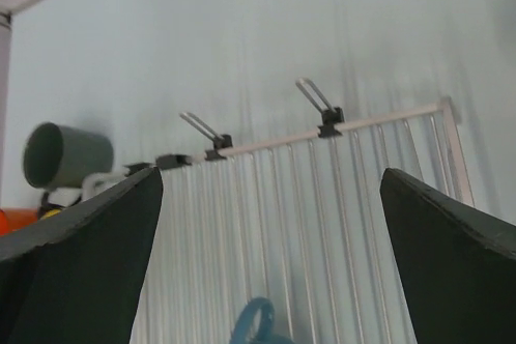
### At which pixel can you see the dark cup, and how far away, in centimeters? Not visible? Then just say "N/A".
(65,154), 52.3 cm

